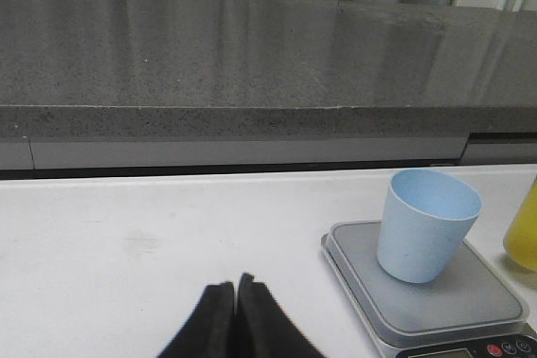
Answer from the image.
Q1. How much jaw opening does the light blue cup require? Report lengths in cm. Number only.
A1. 6.5

